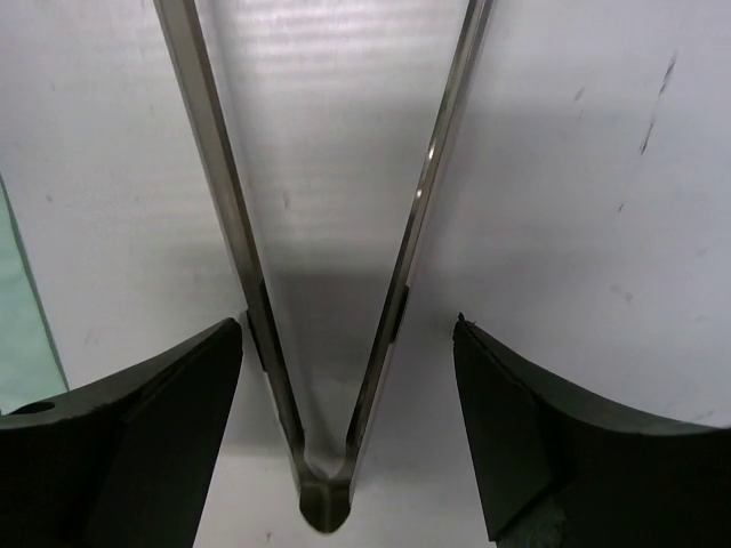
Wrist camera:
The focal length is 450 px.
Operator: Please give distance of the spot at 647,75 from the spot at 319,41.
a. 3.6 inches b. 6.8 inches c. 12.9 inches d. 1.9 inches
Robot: a.
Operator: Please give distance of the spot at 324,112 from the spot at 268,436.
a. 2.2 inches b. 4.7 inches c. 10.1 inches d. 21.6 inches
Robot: b.
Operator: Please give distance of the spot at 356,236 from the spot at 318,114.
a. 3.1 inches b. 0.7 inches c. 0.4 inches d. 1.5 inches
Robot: d.
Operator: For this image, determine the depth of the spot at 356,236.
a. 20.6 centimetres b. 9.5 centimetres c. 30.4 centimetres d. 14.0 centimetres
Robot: d.
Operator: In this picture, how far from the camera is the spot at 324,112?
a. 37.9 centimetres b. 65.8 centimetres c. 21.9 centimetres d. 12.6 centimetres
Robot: d.
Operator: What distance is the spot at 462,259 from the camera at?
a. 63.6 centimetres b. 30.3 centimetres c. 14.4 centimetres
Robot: c.
